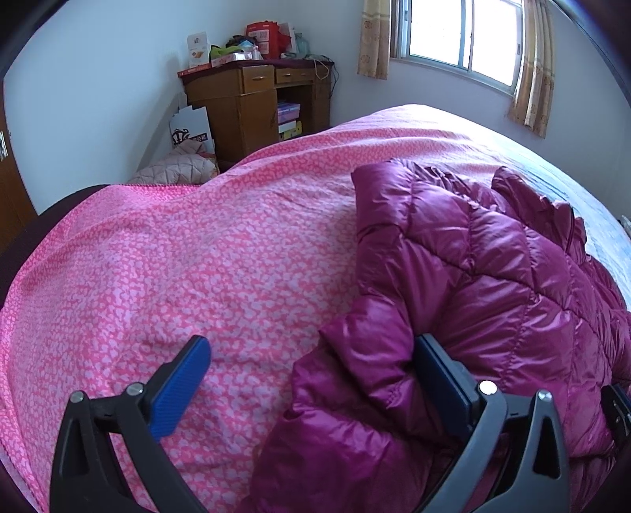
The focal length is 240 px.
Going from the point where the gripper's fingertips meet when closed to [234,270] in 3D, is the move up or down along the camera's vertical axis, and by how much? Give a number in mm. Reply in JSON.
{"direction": "up", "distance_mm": 35}

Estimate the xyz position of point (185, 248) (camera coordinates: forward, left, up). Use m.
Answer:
(0.143, 0.080, 0.015)

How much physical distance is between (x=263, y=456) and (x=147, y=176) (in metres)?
1.336

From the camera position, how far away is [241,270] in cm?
13.1

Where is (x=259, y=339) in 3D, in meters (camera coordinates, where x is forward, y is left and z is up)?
(0.105, 0.022, -0.031)

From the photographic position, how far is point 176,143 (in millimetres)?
1195

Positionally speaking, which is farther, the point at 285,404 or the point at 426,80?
the point at 426,80

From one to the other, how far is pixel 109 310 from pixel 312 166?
0.189 m

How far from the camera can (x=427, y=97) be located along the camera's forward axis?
1.293m

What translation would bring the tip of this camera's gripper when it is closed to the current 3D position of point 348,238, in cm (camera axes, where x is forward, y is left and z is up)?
(1.6, -2.5, 5.5)

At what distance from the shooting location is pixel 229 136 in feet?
3.853

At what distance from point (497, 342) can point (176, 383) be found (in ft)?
0.420

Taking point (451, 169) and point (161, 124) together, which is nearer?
point (451, 169)

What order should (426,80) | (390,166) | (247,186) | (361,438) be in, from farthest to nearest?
(426,80) > (247,186) > (390,166) > (361,438)

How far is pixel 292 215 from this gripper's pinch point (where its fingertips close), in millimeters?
81

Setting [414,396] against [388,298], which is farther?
[388,298]

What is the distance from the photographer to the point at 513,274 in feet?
0.283

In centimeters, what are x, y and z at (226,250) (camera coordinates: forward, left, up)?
(13.8, 4.9, 1.2)

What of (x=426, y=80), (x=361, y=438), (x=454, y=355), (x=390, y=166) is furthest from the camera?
(x=426, y=80)

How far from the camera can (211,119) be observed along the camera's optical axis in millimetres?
1140

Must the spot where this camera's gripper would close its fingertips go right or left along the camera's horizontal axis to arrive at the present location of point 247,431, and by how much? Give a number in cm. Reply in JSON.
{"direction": "left", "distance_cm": 2.3}

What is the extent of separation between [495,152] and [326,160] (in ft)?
1.558

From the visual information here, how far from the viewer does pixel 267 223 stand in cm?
15.7

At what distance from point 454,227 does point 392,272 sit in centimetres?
4.6

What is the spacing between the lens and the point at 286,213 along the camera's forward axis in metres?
0.163

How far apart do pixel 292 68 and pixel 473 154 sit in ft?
4.763

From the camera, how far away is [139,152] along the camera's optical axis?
1.023m
